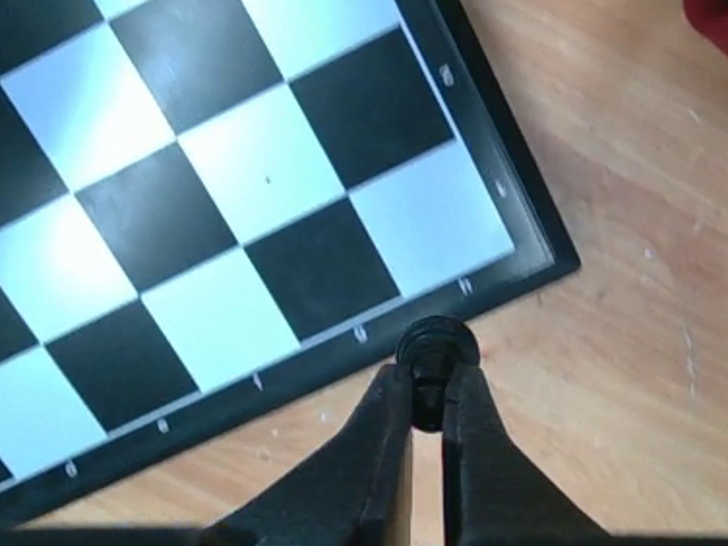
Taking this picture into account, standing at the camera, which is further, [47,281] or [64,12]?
[47,281]

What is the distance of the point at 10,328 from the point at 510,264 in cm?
13.6

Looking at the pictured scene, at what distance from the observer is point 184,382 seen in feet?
0.782

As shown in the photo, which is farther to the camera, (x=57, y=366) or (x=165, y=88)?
(x=57, y=366)

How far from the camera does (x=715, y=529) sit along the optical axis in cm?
25.9

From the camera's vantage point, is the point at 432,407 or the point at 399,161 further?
the point at 399,161

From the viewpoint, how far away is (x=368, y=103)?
0.208m

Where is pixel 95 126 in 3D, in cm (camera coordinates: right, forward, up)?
(-6.6, 21.7, 3.7)

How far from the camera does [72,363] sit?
23.9 centimetres

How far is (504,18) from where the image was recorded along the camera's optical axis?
21.4 cm

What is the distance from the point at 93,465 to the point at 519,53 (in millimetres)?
167

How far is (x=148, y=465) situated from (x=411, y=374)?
14.1 cm

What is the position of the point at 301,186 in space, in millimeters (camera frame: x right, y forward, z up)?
(-15, 217, 22)

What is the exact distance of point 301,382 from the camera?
23.6cm

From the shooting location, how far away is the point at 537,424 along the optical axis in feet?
0.827

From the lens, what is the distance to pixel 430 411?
11.9 cm

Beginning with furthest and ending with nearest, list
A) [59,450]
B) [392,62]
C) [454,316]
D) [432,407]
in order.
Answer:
1. [59,450]
2. [454,316]
3. [392,62]
4. [432,407]

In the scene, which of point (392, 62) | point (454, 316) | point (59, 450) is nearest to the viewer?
point (392, 62)

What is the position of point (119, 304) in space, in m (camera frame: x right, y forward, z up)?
(-0.064, 0.232, -0.008)

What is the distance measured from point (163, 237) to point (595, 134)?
11.8 cm

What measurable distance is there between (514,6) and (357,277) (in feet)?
0.268

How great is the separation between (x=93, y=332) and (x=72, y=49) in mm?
74

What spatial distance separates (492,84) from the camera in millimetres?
206
